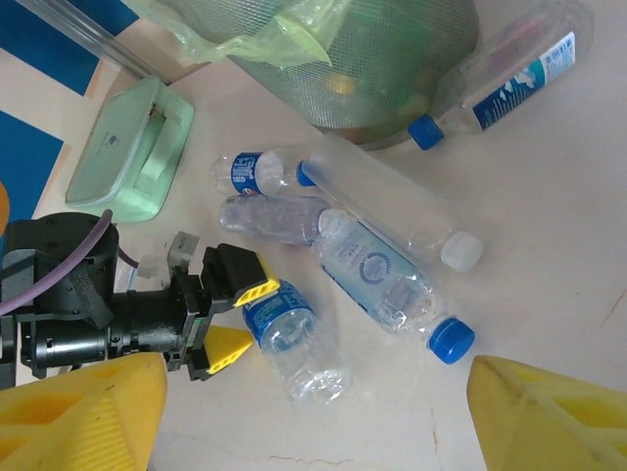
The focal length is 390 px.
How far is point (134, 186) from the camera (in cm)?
64.6
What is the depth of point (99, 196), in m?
0.65
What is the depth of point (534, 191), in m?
0.32
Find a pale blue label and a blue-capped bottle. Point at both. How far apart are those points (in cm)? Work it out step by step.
Pale blue label: pixel (555, 61), depth: about 31.6 cm
Blue-capped bottle: pixel (295, 339), depth: about 37.1 cm
Difference across the image: about 32.8 cm
Depth difference = 37.1 - 31.6 = 5.5 cm
Total distance = sqrt(difference across the image^2 + depth difference^2) = sqrt(32.8^2 + 5.5^2) = 33.3 cm
